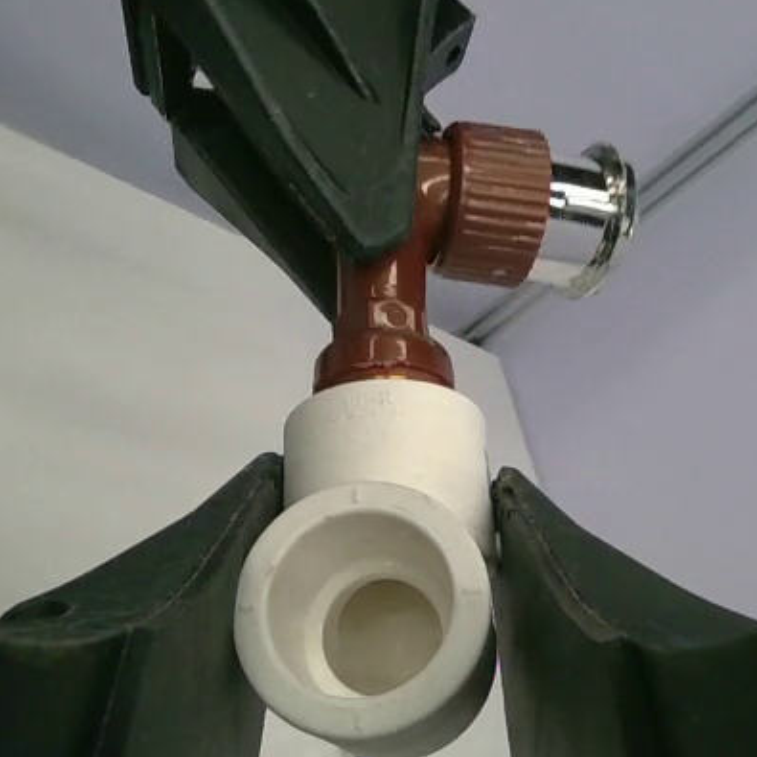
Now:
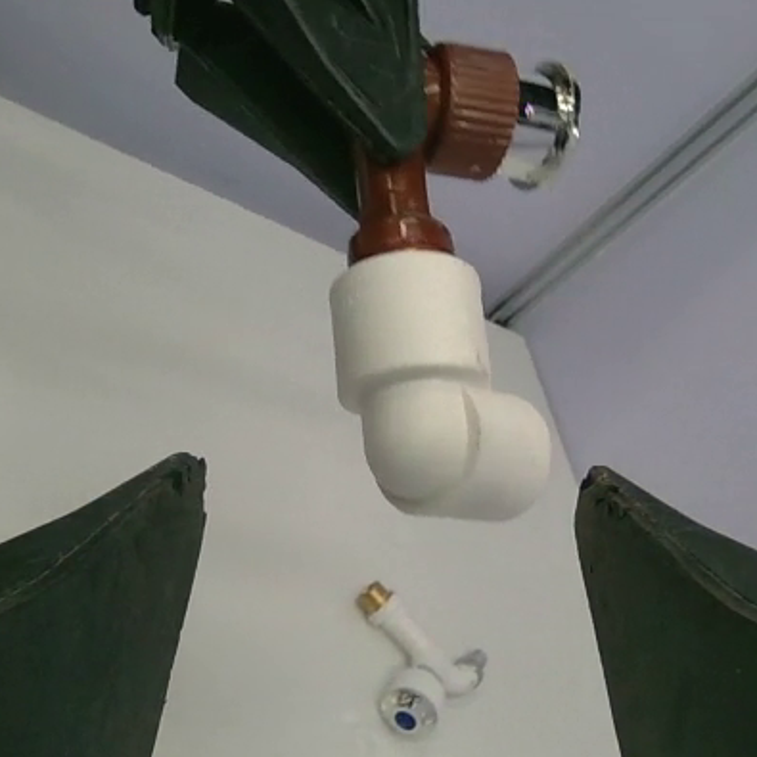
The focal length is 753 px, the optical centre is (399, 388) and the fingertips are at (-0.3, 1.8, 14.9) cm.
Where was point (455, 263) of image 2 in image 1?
[448, 397]
